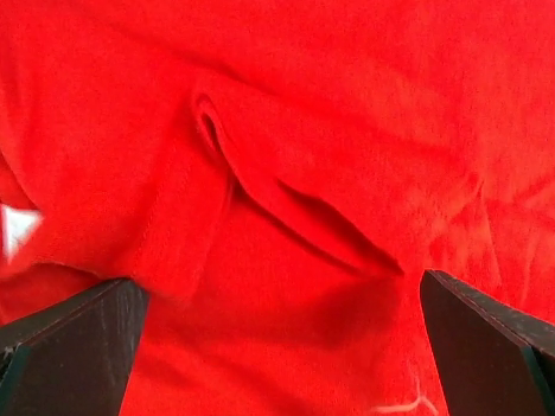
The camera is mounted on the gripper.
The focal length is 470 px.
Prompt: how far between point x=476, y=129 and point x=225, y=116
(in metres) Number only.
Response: 0.089

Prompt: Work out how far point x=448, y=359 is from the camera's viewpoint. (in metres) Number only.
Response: 0.122

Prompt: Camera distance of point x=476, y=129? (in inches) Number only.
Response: 6.5

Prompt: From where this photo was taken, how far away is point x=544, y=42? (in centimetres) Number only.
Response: 16.5

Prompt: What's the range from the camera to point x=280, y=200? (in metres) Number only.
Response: 0.157

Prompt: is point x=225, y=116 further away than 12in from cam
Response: No.

